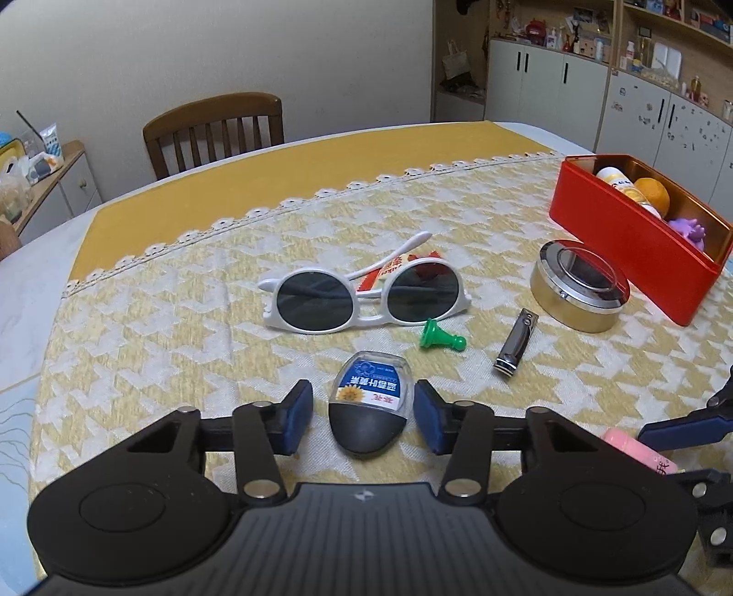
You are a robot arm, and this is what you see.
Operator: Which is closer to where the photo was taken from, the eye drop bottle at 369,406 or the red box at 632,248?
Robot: The eye drop bottle.
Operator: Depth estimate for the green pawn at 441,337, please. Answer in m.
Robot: 0.185 metres.
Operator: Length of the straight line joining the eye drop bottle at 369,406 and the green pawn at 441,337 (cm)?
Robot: 6.0 centimetres.
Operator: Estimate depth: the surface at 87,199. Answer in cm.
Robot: 69.2 centimetres.
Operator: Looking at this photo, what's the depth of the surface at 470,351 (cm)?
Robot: 18.8 centimetres.
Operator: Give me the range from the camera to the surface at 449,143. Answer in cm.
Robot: 43.8 centimetres.
